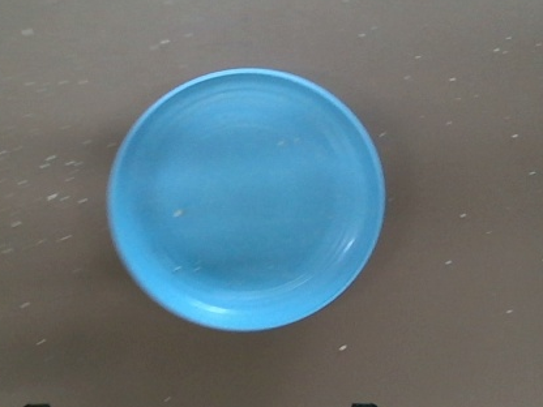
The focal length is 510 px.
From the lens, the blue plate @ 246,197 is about 38 cm away.
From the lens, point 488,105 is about 39 cm away.
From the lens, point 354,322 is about 43 cm away.
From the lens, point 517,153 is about 40 cm away.
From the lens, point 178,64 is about 36 cm away.
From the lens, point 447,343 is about 45 cm away.
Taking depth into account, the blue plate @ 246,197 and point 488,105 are 19 cm apart.
